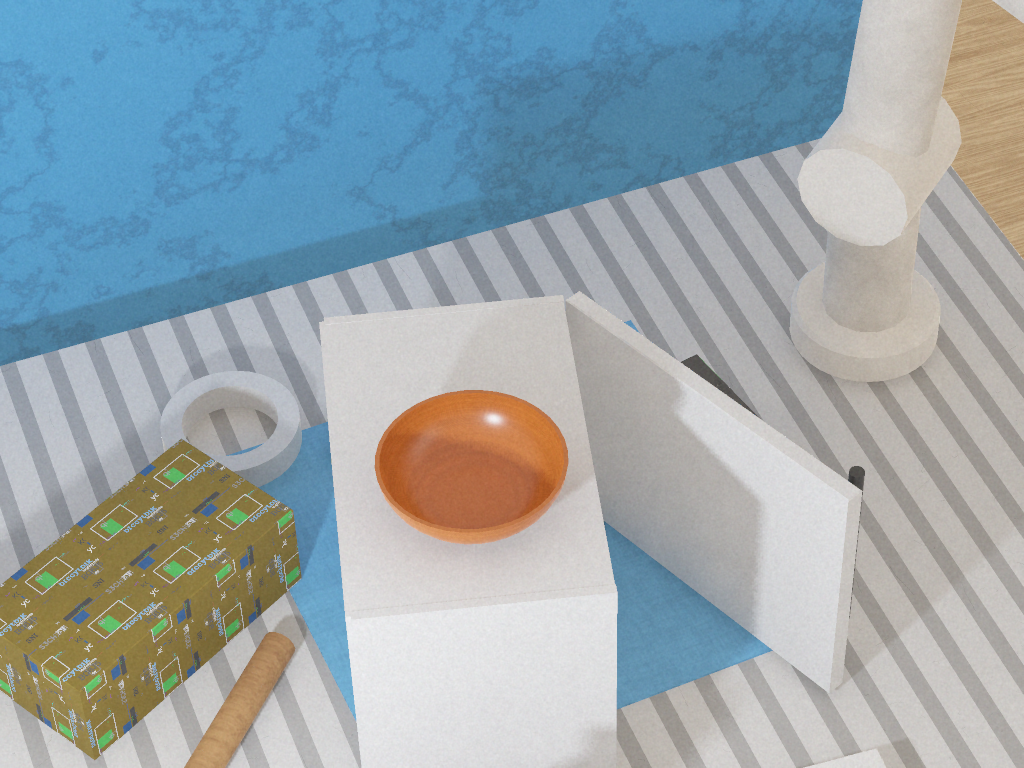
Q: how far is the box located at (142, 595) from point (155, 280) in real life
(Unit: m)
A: 0.47
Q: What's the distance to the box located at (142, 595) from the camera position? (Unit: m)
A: 1.90
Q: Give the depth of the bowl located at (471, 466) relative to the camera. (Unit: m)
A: 1.79
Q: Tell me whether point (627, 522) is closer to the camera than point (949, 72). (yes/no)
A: yes
